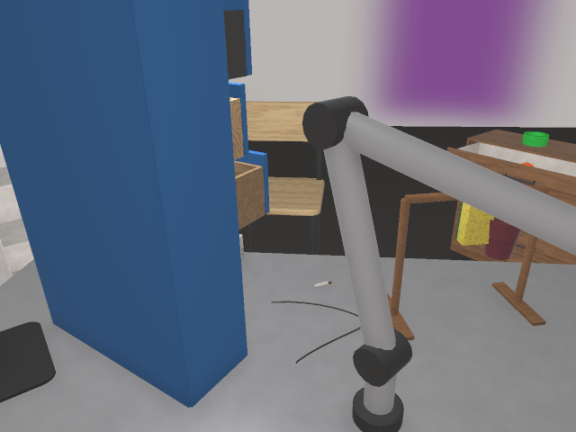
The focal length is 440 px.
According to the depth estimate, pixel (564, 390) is 805 millimeters from the camera.
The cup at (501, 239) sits 891 millimeters from the camera.
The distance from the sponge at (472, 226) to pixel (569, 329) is 333 millimeters.
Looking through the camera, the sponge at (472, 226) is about 894 millimeters away.
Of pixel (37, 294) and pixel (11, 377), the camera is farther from pixel (37, 294).
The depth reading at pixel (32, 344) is 928 millimeters.
